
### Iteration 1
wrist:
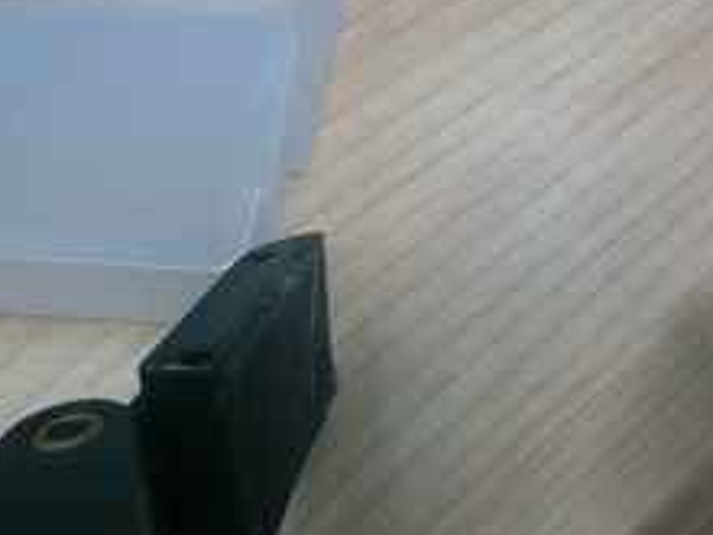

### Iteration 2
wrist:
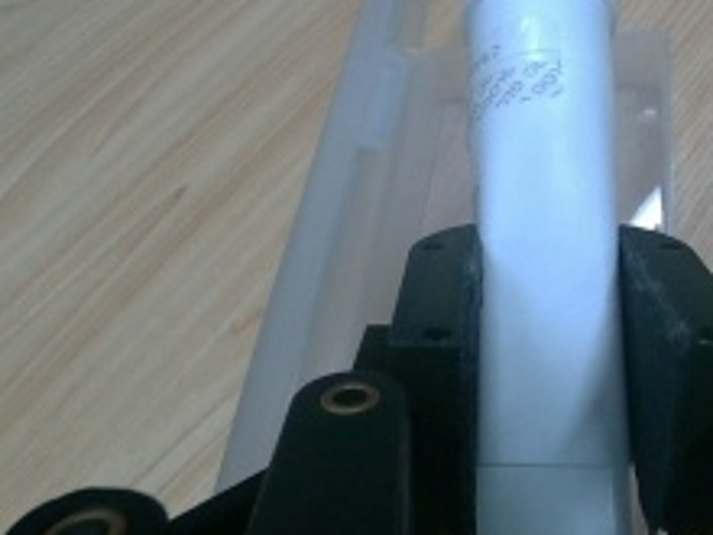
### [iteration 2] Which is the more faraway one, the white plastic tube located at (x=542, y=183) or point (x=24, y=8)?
Point (x=24, y=8).

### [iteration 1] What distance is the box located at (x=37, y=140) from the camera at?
0.107 m.

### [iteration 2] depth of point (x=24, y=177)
0.275 m.

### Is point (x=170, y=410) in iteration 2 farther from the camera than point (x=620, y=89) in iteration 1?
Yep.

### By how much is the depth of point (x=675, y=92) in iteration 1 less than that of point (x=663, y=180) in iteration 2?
0.053 m.

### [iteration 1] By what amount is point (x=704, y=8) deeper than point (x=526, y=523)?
0.039 m.

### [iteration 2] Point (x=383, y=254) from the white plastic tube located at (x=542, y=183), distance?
0.102 m.

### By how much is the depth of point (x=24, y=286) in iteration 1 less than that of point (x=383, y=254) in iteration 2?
0.088 m.

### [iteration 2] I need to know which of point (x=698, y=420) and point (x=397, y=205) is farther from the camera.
Point (x=397, y=205).

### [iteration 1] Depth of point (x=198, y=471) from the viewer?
0.068 m.

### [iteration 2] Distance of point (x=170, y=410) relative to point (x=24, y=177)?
0.125 m.

